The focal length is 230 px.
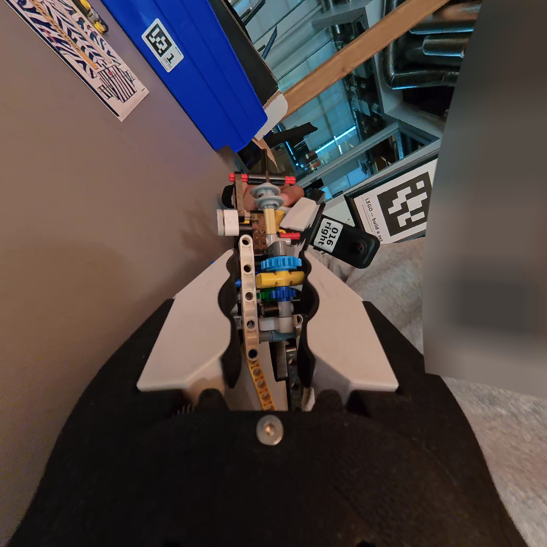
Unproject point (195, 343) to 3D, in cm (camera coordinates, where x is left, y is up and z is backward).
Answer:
(2.5, -2.3, -7.4)

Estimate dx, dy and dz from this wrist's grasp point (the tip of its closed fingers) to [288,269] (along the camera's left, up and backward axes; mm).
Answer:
(-8, -12, 25)

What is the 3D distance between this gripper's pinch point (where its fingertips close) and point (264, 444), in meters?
0.116

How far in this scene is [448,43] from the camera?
6.874 feet

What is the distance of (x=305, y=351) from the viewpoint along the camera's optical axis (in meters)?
0.074

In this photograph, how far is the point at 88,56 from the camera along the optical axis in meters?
0.190

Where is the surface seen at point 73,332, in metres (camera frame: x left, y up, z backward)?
(0.083, -0.025, -0.095)

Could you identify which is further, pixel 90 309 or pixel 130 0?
pixel 130 0

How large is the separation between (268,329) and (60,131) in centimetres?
16.7

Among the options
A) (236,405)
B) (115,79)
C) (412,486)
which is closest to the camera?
(412,486)

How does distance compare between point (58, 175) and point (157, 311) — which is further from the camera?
point (58, 175)

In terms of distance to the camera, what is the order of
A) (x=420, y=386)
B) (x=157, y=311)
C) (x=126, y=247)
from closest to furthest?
(x=420, y=386) → (x=157, y=311) → (x=126, y=247)

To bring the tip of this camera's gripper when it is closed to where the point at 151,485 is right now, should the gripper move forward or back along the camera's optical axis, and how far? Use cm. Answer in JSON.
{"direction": "back", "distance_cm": 11.0}

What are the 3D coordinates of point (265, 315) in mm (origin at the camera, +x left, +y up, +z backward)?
(4, -23, -125)

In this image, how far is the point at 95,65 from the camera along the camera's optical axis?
19.3cm

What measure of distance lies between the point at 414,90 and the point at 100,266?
4808mm

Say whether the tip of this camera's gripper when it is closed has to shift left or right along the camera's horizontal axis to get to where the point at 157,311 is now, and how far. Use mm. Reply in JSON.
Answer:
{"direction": "left", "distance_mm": 44}

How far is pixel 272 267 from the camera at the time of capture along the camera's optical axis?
126 millimetres

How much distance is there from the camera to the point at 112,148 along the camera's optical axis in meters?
0.168

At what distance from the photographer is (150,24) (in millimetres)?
274

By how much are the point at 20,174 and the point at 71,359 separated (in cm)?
8.8

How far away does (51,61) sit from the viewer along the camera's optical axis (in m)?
0.152

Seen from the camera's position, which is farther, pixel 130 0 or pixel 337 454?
pixel 130 0

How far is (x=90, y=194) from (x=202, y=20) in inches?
11.49

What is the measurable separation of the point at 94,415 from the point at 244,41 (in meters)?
0.451

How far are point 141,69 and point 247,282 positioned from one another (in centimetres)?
32.2

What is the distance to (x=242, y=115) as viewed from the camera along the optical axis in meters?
0.351
